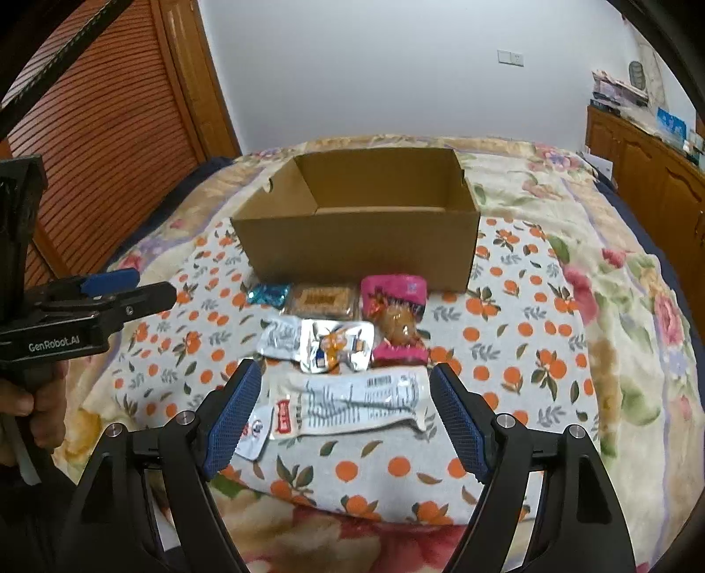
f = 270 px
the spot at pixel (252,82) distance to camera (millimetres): 1411
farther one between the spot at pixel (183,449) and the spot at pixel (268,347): spot at pixel (268,347)
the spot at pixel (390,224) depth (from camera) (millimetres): 286
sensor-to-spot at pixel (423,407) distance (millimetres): 242
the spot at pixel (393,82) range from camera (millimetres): 1291
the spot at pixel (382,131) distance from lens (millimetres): 1563
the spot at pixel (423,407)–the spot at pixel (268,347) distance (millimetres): 191
